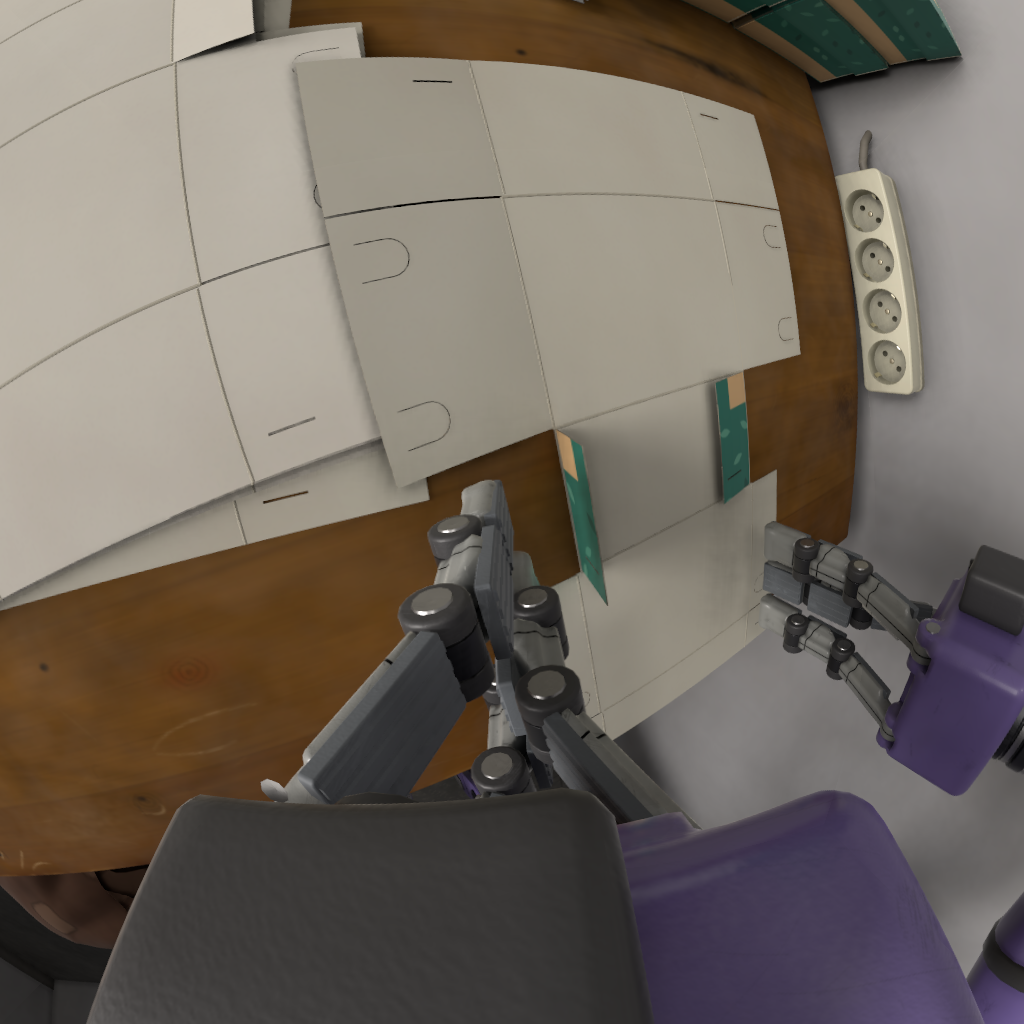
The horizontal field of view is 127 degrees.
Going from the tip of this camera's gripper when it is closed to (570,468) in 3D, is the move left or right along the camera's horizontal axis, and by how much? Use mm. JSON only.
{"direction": "right", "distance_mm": 25}

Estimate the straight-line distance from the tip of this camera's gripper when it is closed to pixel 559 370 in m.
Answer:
0.10

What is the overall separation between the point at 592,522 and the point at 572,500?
0.03 meters

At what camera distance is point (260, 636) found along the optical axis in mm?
167

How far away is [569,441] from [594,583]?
68 millimetres

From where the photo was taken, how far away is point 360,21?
0.11 metres

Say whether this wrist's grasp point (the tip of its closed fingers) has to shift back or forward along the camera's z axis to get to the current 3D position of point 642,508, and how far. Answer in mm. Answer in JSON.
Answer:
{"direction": "forward", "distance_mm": 84}

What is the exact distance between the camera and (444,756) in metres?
0.23

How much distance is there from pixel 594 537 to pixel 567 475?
1.29 inches

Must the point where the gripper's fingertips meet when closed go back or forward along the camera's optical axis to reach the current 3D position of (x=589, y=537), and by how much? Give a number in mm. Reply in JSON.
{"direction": "forward", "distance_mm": 44}

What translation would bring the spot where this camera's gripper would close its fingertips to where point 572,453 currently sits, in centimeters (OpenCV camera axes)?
(2.4, -5.3, 3.3)

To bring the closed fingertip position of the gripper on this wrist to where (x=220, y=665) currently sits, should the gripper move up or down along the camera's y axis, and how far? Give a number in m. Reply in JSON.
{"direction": "down", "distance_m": 0.036}

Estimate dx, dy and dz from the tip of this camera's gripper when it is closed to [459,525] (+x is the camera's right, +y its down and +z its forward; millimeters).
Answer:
(-14, -26, -33)

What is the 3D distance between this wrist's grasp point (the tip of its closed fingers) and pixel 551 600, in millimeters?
27

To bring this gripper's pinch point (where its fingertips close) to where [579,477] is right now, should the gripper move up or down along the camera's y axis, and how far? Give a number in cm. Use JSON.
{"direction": "up", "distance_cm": 4.3}

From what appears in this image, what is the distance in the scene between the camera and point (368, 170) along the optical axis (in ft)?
0.43

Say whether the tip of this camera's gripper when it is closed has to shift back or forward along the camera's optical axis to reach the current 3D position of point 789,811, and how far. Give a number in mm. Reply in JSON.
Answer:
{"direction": "back", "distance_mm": 119}

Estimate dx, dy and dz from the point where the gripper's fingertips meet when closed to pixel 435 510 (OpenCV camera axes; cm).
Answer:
(-3.1, -3.0, 3.5)

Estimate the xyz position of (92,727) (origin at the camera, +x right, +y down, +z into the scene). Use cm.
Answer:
(-19.7, 10.1, 13.6)

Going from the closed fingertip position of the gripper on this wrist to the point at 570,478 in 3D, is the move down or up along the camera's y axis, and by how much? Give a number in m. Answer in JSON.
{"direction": "up", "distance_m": 0.044}
